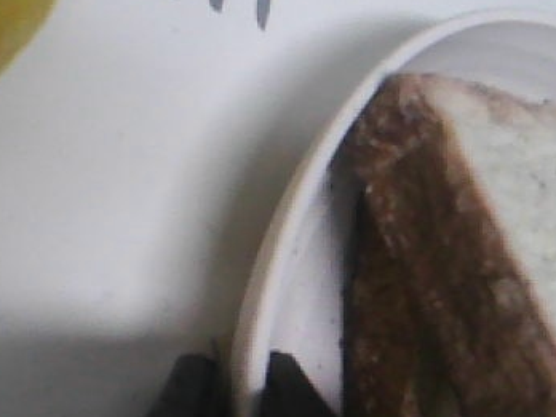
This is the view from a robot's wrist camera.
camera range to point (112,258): 5 in.
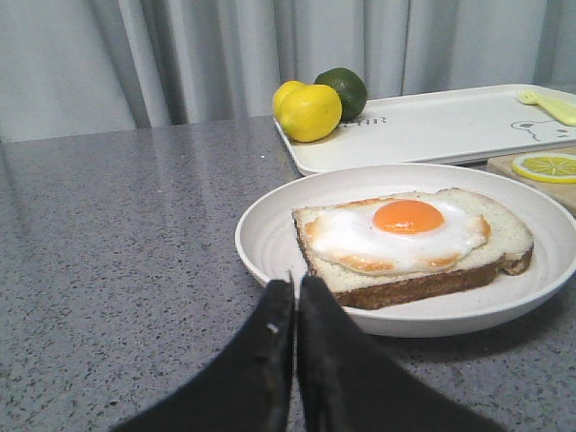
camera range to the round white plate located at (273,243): 12 in.
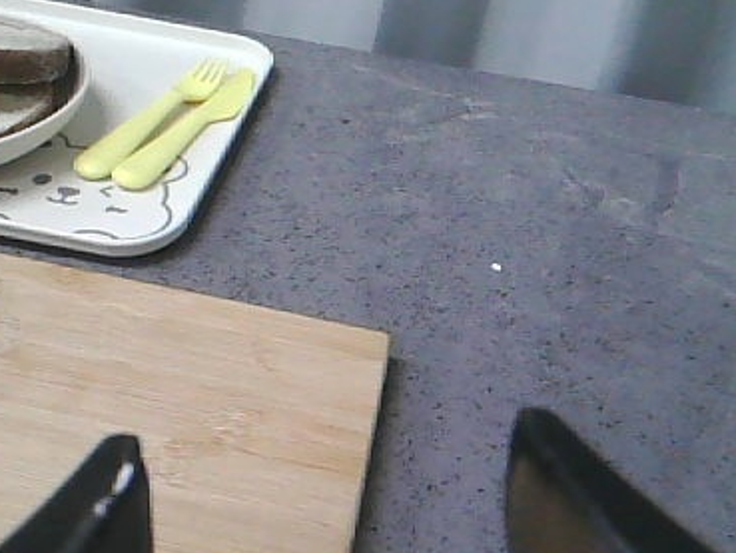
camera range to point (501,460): 16 in.
